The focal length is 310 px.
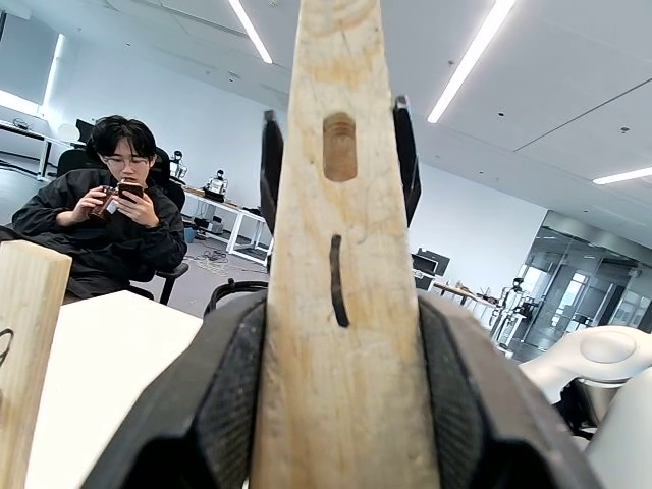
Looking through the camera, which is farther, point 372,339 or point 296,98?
point 296,98

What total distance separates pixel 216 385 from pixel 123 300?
783 millimetres

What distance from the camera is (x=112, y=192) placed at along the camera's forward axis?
102.0cm

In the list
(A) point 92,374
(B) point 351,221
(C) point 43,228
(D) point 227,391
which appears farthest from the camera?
(C) point 43,228

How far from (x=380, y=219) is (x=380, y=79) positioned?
0.187 ft

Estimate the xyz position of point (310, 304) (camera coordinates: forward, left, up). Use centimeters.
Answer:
(8.2, 0.7, -1.0)

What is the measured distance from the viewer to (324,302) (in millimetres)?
81

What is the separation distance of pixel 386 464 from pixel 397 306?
3.6 centimetres

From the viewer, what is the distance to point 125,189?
39.20 inches

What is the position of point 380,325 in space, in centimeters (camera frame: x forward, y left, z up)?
(7.9, -1.2, -1.5)

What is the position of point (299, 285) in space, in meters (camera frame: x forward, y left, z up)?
(0.084, 0.010, -0.005)

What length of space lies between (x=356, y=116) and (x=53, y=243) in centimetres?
133.1

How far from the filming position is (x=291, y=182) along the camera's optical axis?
95 millimetres

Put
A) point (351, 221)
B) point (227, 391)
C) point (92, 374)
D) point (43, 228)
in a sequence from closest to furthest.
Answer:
1. point (227, 391)
2. point (351, 221)
3. point (92, 374)
4. point (43, 228)

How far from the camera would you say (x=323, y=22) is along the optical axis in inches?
4.73

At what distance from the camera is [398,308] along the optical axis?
81mm

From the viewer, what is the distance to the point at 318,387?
0.245 ft

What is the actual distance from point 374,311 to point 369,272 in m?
0.01

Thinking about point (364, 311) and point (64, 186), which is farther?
point (64, 186)

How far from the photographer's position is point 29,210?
3.405 ft

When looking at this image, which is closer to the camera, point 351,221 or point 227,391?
point 227,391

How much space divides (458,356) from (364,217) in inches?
1.78

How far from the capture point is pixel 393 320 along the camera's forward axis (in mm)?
79
